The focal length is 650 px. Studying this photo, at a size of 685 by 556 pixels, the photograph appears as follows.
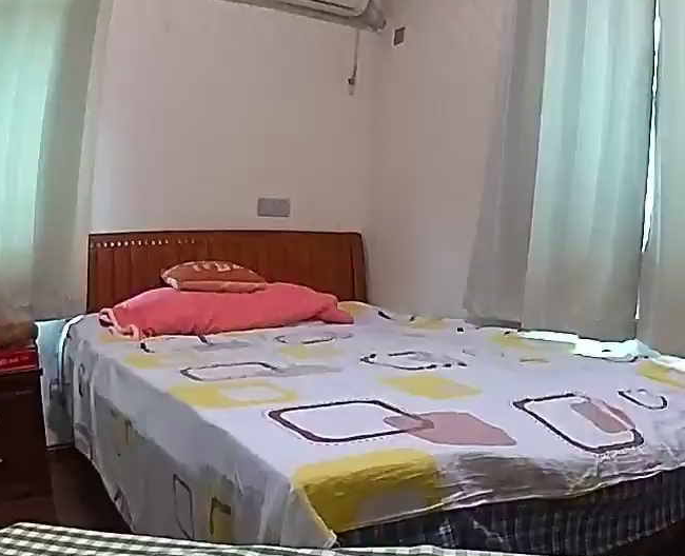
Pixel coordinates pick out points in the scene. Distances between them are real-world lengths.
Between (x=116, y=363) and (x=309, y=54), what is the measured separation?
2.041 meters

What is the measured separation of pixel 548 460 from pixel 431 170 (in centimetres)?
209.7

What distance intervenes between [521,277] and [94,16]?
6.730 feet

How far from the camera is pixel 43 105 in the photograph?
2.429 m

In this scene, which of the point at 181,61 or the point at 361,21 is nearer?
the point at 181,61

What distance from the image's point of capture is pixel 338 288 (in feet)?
10.606

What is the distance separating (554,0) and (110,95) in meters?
1.822

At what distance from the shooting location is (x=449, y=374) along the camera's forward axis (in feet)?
4.865

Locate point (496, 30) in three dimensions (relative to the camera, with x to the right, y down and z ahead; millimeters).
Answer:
(593, -1100, 2596)

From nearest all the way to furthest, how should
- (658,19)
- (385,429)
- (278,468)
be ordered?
(278,468)
(385,429)
(658,19)

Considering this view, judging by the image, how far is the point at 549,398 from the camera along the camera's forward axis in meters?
1.281

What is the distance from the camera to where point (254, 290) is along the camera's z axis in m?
2.574

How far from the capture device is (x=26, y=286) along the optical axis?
2418 millimetres

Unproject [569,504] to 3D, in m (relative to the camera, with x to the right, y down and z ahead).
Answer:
(0.382, 0.376, 0.993)

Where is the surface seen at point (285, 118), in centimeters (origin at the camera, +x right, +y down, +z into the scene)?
(-29.8, -79.6, 312.9)

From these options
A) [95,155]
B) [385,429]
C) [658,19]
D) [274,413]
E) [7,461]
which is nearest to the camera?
[385,429]

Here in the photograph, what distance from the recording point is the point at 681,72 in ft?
5.789

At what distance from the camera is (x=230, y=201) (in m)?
3.011

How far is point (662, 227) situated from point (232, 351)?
1330 millimetres

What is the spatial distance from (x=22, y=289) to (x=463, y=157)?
1.881 meters

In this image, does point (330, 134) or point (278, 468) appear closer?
point (278, 468)

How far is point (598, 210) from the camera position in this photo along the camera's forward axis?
1.997 metres
